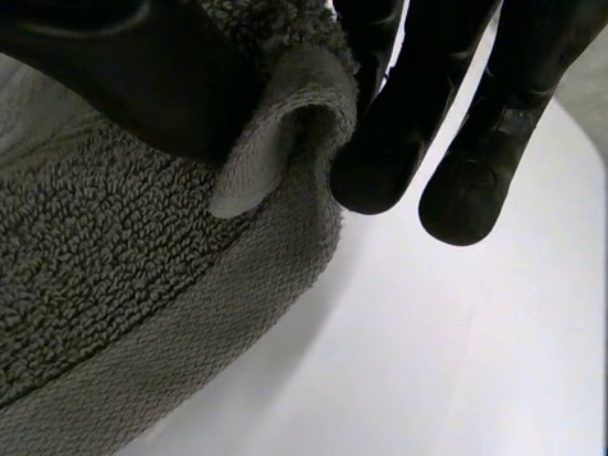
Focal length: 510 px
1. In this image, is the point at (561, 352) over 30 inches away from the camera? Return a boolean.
false
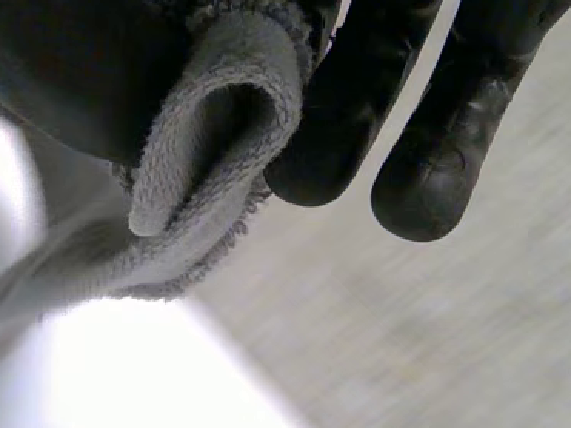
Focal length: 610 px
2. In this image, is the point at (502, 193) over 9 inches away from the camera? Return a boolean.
true
